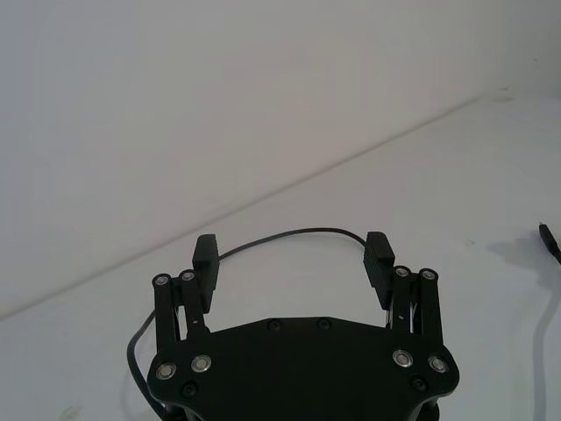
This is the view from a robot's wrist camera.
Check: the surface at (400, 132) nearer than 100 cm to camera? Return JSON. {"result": true}
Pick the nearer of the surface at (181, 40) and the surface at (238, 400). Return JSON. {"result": "surface at (238, 400)"}
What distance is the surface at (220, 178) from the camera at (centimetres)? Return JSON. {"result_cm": 46.7}
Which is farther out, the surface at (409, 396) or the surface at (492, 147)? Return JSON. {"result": "surface at (492, 147)"}
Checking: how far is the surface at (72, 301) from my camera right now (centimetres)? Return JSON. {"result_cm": 36.0}
